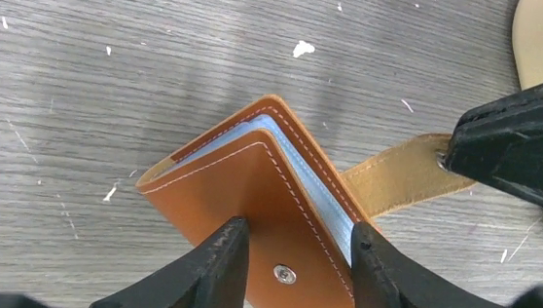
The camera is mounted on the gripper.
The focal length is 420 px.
distance camera point [417, 13]
In millimeters, please. Roughly is fine. Reply in plain English.
Maybe 215 mm.
What's the range from the camera to point [241, 170]? In millimeters, please. Roughly is fine. Reply in plain English.
Around 137 mm.
73 mm — is point [234, 166] closer than that to the camera? Reply YES or NO.
NO
the depth at point [170, 33]? In millimeters, please. Roughly is fine. Reply in plain English.
Roughly 180 mm.
Estimate depth: point [18, 2]. In millimeters, please. Roughly is fine. Reply in plain English.
About 163 mm.
please estimate depth for point [268, 78]
In millimeters, please. Roughly is fine. Reply in plain English.
194 mm from the camera.
What's the camera's distance to point [341, 233]? In millimeters, please. Roughly is fine. Reply in plain English.
134 mm.
